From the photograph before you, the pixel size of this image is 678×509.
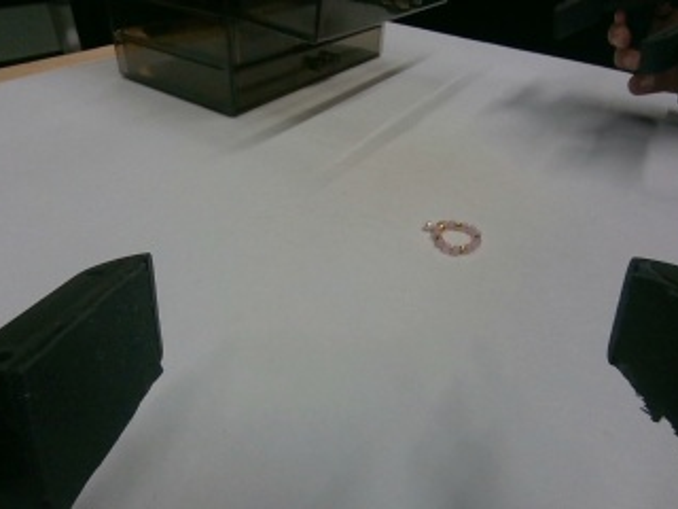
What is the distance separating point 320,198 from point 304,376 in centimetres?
12.6

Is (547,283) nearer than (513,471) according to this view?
No

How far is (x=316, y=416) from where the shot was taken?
16.2 cm

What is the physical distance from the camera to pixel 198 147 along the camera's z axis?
1.015 feet

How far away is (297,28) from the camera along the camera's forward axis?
11.25 inches

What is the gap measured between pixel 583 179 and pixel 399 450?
0.248 m

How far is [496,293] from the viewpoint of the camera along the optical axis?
0.713 feet

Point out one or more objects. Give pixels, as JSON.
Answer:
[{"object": "bracelet", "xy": [456, 236]}]

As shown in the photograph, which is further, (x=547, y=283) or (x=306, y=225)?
(x=306, y=225)

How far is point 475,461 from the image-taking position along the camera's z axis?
153 millimetres

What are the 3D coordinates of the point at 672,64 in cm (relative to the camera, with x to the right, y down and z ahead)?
(21.5, -12.2, 29.3)

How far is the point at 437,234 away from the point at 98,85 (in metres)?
0.313

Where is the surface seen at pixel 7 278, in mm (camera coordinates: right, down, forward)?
(-146, 11, 202)

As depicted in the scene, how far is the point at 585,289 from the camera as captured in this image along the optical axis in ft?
0.738

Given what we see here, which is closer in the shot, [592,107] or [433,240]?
[433,240]

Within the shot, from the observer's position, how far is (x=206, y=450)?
14.9cm

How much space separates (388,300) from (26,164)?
23.4 centimetres

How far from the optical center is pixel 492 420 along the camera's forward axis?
16.5 centimetres
